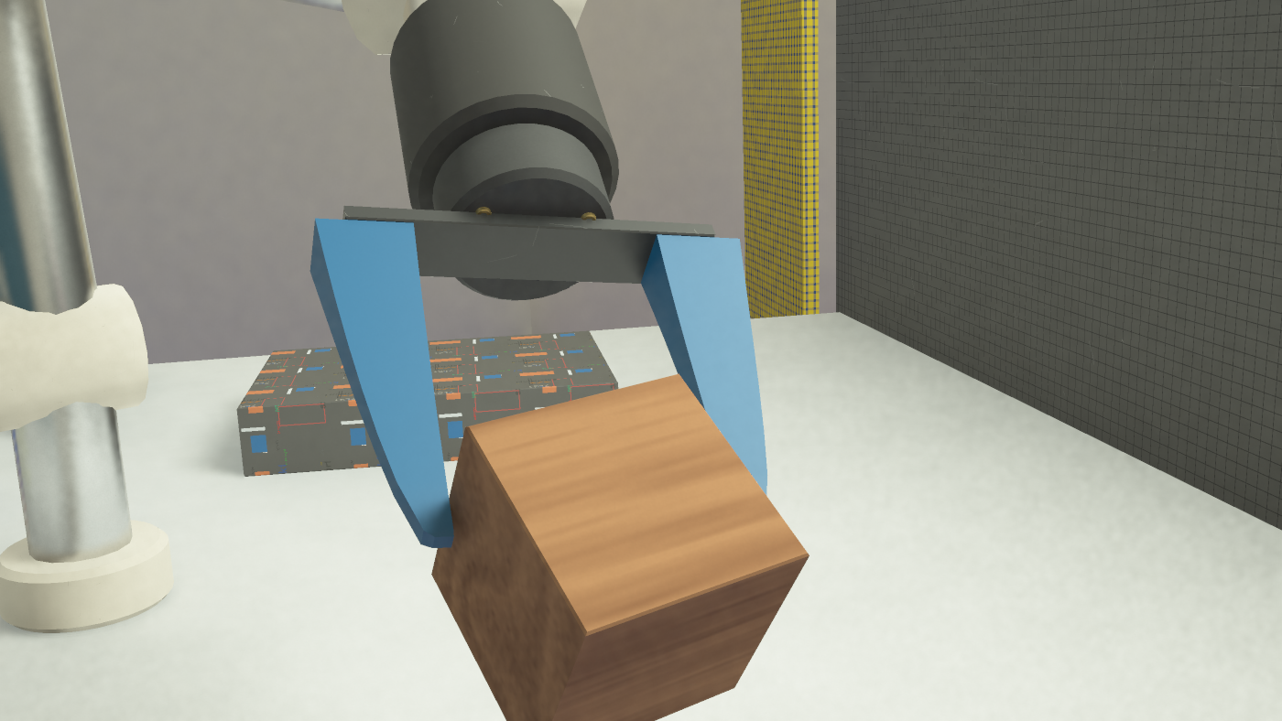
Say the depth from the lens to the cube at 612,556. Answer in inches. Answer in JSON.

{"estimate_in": 11.5}

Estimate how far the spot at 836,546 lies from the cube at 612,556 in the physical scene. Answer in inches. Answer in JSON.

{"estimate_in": 20.5}

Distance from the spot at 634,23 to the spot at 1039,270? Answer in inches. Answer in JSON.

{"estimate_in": 164.5}

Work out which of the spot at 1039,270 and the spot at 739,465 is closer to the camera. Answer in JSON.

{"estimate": "spot at 739,465"}

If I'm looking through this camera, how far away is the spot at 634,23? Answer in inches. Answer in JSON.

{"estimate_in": 198.0}

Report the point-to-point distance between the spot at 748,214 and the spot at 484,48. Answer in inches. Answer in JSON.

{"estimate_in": 93.3}

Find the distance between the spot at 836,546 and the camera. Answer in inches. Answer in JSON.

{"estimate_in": 31.2}

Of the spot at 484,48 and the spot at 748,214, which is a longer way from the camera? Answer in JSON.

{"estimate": "spot at 748,214"}

